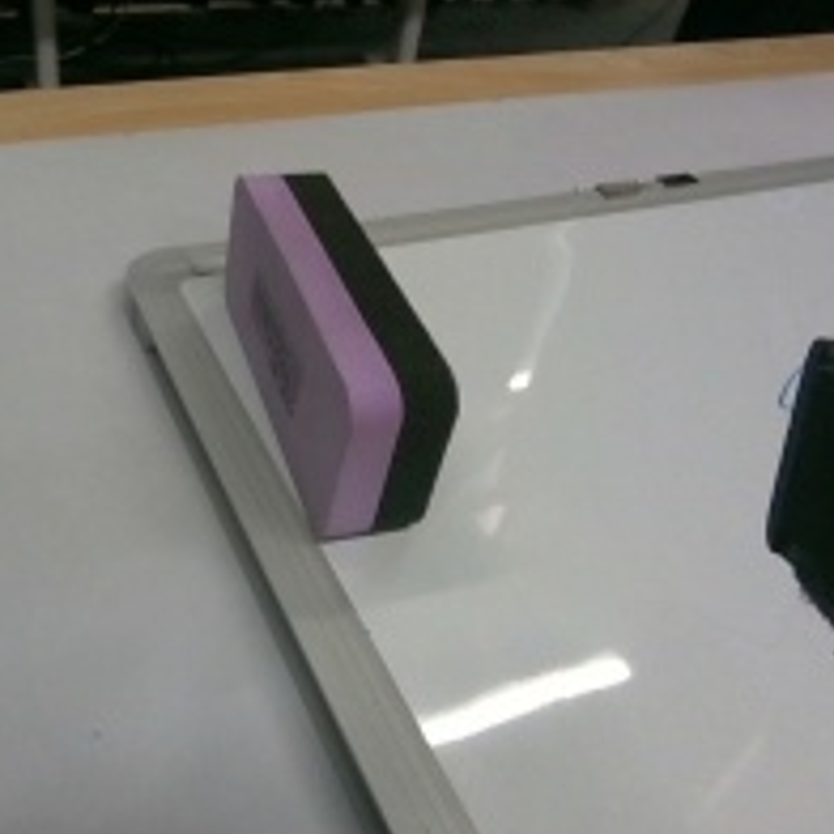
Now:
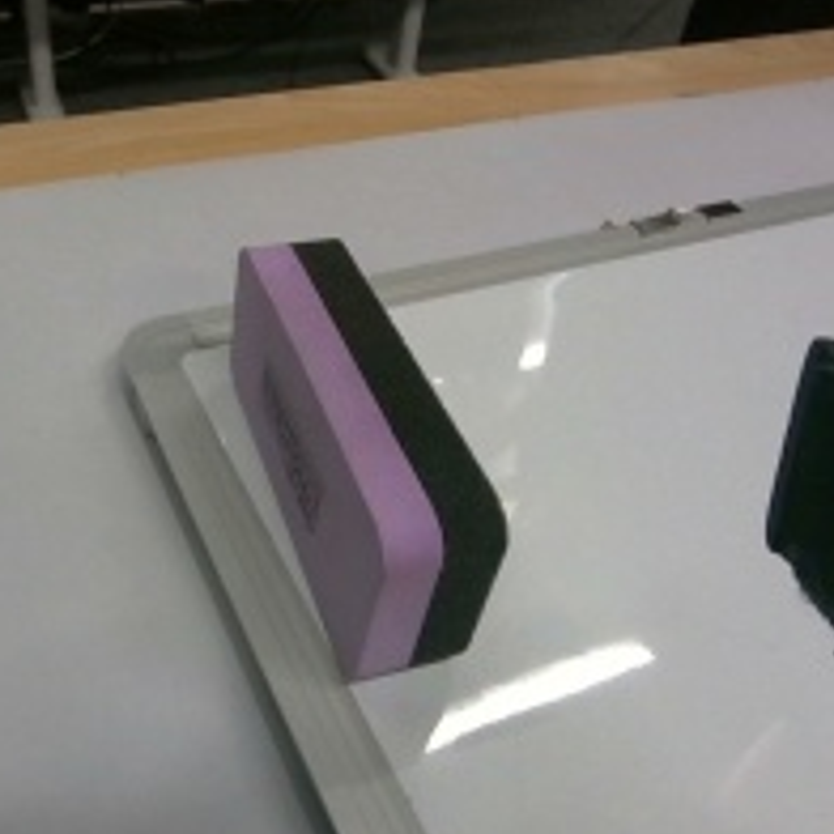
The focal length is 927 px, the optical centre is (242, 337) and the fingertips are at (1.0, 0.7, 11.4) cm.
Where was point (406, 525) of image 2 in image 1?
[371, 388]
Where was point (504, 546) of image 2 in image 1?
[455, 414]
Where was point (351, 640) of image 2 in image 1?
[321, 501]
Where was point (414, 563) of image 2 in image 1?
[377, 420]
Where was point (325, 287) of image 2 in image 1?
[311, 209]
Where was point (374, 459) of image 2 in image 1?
[346, 339]
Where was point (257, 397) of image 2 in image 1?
[247, 306]
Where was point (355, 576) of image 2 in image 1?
[326, 441]
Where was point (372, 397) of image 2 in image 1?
[347, 294]
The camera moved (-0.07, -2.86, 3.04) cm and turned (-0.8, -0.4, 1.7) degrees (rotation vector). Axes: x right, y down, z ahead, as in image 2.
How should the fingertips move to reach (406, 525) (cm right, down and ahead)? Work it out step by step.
Same point in image 1: (371, 388)
Lens distortion: small
With the camera's turn undone = (371, 388) rotated by (0.8, 0.4, -1.7) degrees = (379, 371)
Shift in y = 371 - 525 = -154 px
Pixels from centre = 371 - 337 = 34 px
Depth = (focal length * move down - pixels from centre * move ahead) / shift = (927 * (-2.86) - 34 * 3.04) / (-154) = (-2651.22 - 103.36) / (-154) = -2754.58 / (-154) = 17.9 cm
Right of the camera = (x - centre x) * depth / focal length = (406 - 242) * 17.9 / 927 = 3.2 cm
Down from the camera = (y - centre y) * depth / focal length = (525 - 337) * 17.9 / 927 = 3.6 cm
From the fingertips = (right, down, depth) - fingertips = (3.2, 3.6, 17.9) - (1.0, 0.7, 11.4) = (2.2, 2.9, 6.5) cm
Between the fingers? no
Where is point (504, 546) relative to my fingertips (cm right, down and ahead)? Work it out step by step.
Same point in image 1: (455, 414)
Lens distortion: small
With the camera's turn undone = (455, 414) rotated by (0.8, 0.4, -1.7) degrees = (464, 395)
Shift in y = 395 - 546 = -151 px
Pixels from centre = 395 - 337 = 58 px
Depth = (focal length * move down - pixels from centre * move ahead) / shift = (927 * (-2.86) - 58 * 3.04) / (-151) = (-2651.22 - 176.32) / (-151) = -2827.54 / (-151) = 18.7 cm
Right of the camera = (x - centre x) * depth / focal length = (504 - 242) * 18.7 / 927 = 5.3 cm
Down from the camera = (y - centre y) * depth / focal length = (546 - 337) * 18.7 / 927 = 4.2 cm
From the fingertips = (right, down, depth) - fingertips = (5.3, 4.2, 18.7) - (1.0, 0.7, 11.4) = (4.3, 3.5, 7.3) cm
Between the fingers? no
